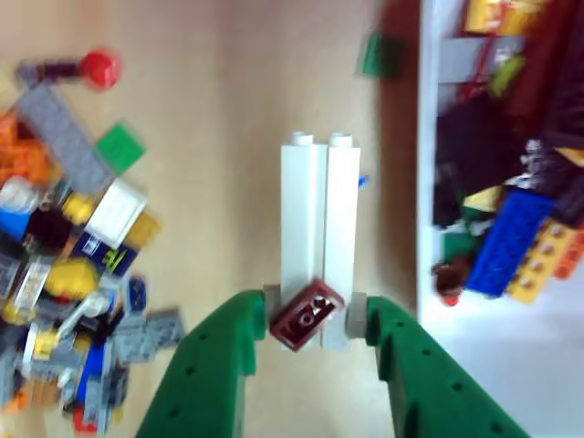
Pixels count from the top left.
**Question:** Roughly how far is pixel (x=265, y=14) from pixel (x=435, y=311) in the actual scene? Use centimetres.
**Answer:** roughly 19.4 centimetres

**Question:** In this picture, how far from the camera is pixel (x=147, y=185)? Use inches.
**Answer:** roughly 7.3 inches

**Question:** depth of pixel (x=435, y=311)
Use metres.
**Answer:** roughly 0.197 metres

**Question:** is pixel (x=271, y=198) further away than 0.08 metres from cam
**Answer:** yes

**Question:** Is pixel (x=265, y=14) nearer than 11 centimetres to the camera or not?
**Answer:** no

